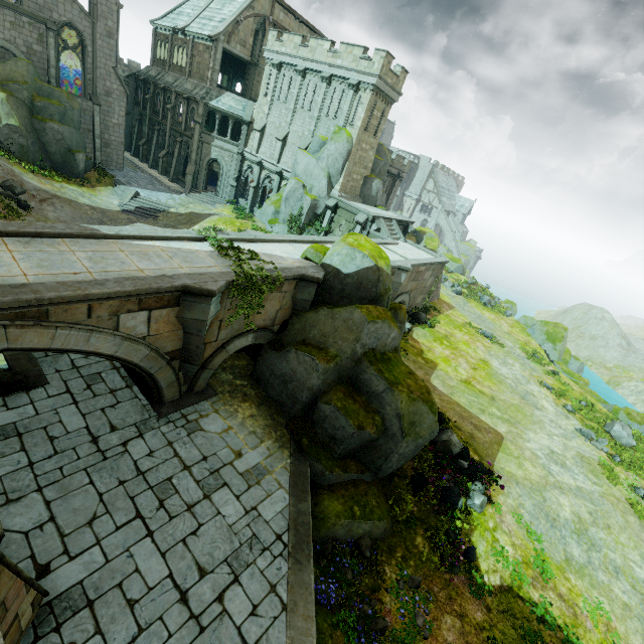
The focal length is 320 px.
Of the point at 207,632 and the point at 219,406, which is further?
the point at 219,406

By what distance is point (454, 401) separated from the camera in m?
18.0

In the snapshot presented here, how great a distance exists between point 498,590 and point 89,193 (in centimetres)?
3752

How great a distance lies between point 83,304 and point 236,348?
5743mm

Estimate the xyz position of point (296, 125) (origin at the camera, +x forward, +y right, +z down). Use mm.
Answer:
(30766, -2452, -18796)

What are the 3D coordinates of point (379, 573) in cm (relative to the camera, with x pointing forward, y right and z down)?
(1040, 187, 811)

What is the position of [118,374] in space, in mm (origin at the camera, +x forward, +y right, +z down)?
(12062, -7633, 1979)

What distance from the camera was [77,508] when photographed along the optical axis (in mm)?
8141

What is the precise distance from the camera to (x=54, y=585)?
686 cm

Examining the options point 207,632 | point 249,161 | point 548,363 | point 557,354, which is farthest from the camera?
point 249,161

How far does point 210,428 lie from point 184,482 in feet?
7.02

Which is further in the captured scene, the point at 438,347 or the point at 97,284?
the point at 438,347

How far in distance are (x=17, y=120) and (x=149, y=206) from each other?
33.3 feet

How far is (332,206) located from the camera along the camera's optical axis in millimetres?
28531

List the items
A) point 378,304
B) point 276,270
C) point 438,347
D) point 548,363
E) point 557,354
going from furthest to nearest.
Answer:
1. point 557,354
2. point 548,363
3. point 438,347
4. point 378,304
5. point 276,270

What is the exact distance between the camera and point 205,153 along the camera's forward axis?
35188 mm

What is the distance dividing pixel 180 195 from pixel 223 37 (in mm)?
15707

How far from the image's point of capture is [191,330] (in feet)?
33.9

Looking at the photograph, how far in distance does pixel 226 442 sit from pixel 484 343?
78.3 ft

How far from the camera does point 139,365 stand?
9.70 m

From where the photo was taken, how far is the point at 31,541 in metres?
7.32

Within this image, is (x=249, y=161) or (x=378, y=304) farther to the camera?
(x=249, y=161)

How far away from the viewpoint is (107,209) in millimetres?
27547
